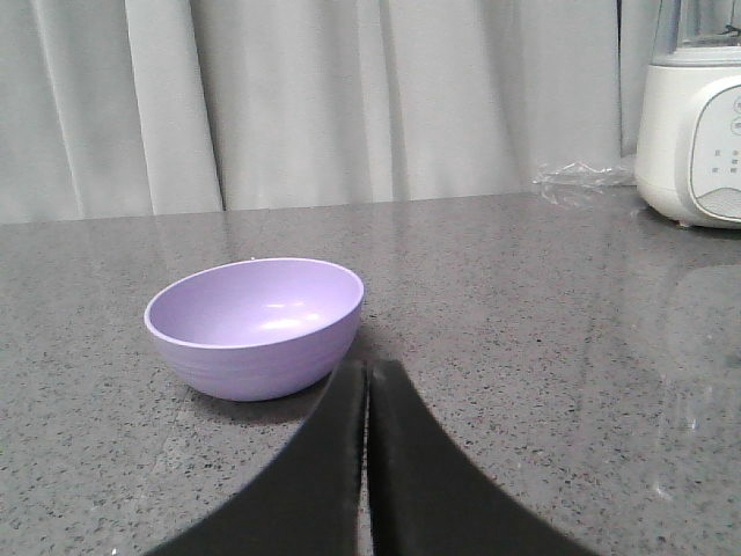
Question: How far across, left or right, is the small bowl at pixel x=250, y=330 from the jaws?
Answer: Left by 8.0 centimetres.

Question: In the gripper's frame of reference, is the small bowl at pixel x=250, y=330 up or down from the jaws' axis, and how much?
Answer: Down by 12.0 centimetres.

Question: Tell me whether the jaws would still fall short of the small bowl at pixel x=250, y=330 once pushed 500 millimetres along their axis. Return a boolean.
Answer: False

